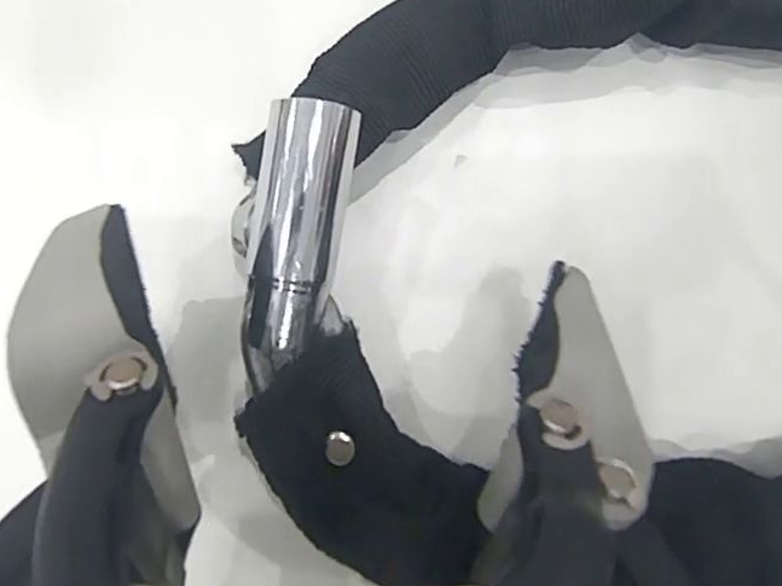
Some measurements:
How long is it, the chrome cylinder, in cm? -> 5.5 centimeters
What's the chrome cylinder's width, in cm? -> 1.8 centimeters
